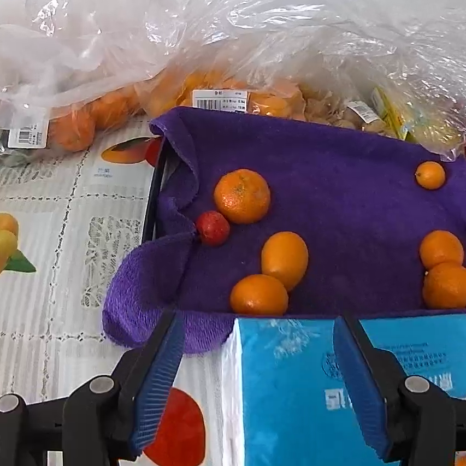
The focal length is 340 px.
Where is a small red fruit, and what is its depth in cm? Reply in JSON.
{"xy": [213, 228], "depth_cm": 23.3}
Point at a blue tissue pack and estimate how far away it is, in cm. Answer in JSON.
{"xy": [298, 401], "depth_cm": 13.4}
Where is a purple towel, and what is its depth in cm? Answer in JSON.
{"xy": [347, 194], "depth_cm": 31.2}
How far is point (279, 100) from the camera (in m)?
0.32
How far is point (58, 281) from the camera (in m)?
0.20
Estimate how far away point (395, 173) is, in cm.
35.0
